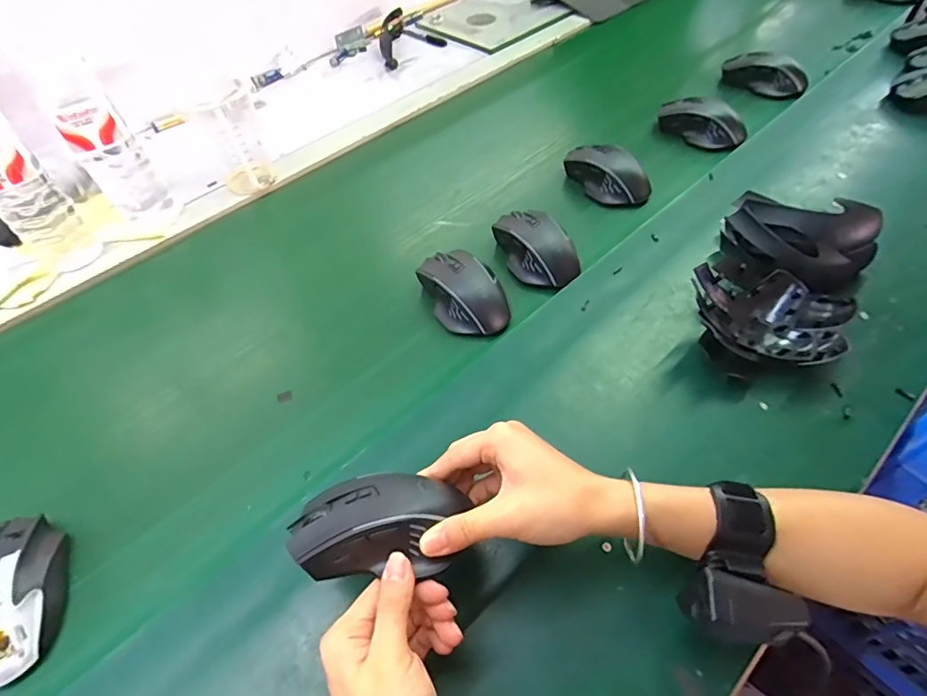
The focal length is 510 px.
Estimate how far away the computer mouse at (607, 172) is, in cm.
62.8
